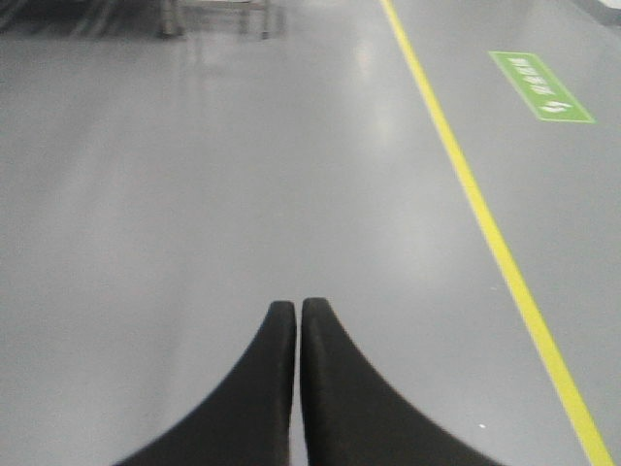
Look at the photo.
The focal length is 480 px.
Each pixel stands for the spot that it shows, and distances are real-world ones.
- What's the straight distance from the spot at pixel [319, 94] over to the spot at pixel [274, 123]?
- about 1.1 feet
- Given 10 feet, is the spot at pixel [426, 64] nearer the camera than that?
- yes
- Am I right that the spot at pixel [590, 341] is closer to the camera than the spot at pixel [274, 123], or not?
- yes
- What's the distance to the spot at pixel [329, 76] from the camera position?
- about 7.9 feet
